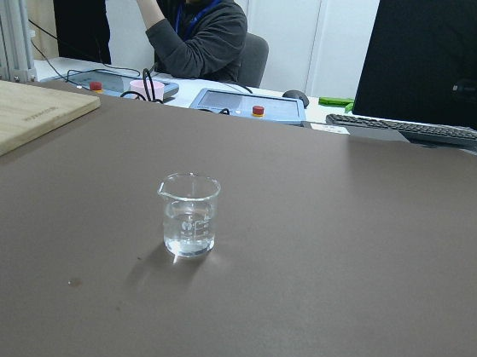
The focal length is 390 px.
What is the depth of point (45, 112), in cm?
55.8
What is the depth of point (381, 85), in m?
0.703
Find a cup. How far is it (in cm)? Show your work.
Position in the image: (183, 210)
Opposite edges: (181, 257), (190, 173)
Size in the image = √((190 − 181)² + (257 − 173)²) = 84 px
Real size ≈ 7.5 cm
Distance = focal length × real size ÷ size in the image = 390 × 7.5 ÷ 84 = 34.8 cm
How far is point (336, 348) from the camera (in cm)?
27.8
